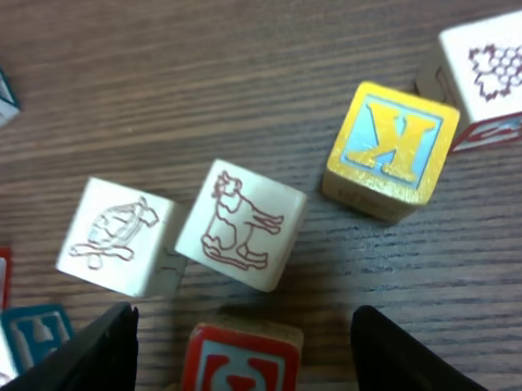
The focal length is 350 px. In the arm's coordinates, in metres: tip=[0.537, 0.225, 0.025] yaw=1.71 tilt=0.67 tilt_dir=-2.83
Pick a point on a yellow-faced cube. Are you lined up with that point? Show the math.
Yellow-faced cube: at (392, 143)
Where the gripper would land if it went straight down: (253, 323)
Offset right in the picture ~ 0.038 m
Offset up in the picture ~ 0.049 m
Picture right, in the arm's axes = (cos(yaw), sin(yaw)) = (cos(1.71), sin(1.71)) = (-0.139, 0.990)
Picture up, in the arm's axes = (-sin(yaw), cos(yaw)) = (-0.990, -0.139)
Move = offset right * picture right + offset up * picture up = 0.038 * (-0.139, 0.990) + 0.049 * (-0.990, -0.139) = (-0.054, 0.031) m
New position = tip + move = (0.537, 0.225) + (-0.054, 0.031) = (0.483, 0.256) m
Distance to move = sqrt((-0.054)**2 + 0.031**2) = 0.062 m
Lined up (within 0.02 m)? 0.062 >= 0.02, so no
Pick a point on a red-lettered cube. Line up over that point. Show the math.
Red-lettered cube: at (239, 364)
Where the gripper would land if it went straight down: (253, 323)
Offset right in the picture ~ -0.003 m
Offset up in the picture ~ -0.010 m
Picture right, in the arm's axes = (cos(yaw), sin(yaw)) = (cos(1.71), sin(1.71)) = (-0.139, 0.990)
Picture up, in the arm's axes = (-sin(yaw), cos(yaw)) = (-0.990, -0.139)
Move = offset right * picture right + offset up * picture up = -0.003 * (-0.139, 0.990) + (-0.010) * (-0.990, -0.139) = (0.010, -0.002) m
New position = tip + move = (0.537, 0.225) + (0.010, -0.002) = (0.547, 0.223) m
Distance to move = sqrt(0.010**2 + (-0.002)**2) = 0.010 m
Already lined up (within 0.02 m)? 0.010 < 0.02, so yes
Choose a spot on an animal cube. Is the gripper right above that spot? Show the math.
Animal cube: at (239, 226)
Where the gripper would land if it went straight down: (253, 323)
Offset right in the picture ~ -0.004 m
Offset up in the picture ~ 0.026 m
Picture right, in the arm's axes = (cos(yaw), sin(yaw)) = (cos(1.71), sin(1.71)) = (-0.139, 0.990)
Picture up, in the arm's axes = (-sin(yaw), cos(yaw)) = (-0.990, -0.139)
Move = offset right * picture right + offset up * picture up = -0.004 * (-0.139, 0.990) + 0.026 * (-0.990, -0.139) = (-0.025, -0.008) m
New position = tip + move = (0.537, 0.225) + (-0.025, -0.008) = (0.512, 0.217) m
Distance to move = sqrt((-0.025)**2 + (-0.008)**2) = 0.026 m
Lined up (within 0.02 m)? 0.026 >= 0.02, so no
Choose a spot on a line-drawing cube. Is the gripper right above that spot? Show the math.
Line-drawing cube: at (116, 236)
Where the gripper would land if it went straight down: (253, 323)
Offset right in the picture ~ -0.041 m
Offset up in the picture ~ 0.024 m
Picture right, in the arm's axes = (cos(yaw), sin(yaw)) = (cos(1.71), sin(1.71)) = (-0.139, 0.990)
Picture up, in the arm's axes = (-sin(yaw), cos(yaw)) = (-0.990, -0.139)
Move = offset right * picture right + offset up * picture up = -0.041 * (-0.139, 0.990) + 0.024 * (-0.990, -0.139) = (-0.018, -0.044) m
New position = tip + move = (0.537, 0.225) + (-0.018, -0.044) = (0.519, 0.181) m
Distance to move = sqrt((-0.018)**2 + (-0.044)**2) = 0.048 m
Lined up (within 0.02 m)? 0.048 >= 0.02, so no
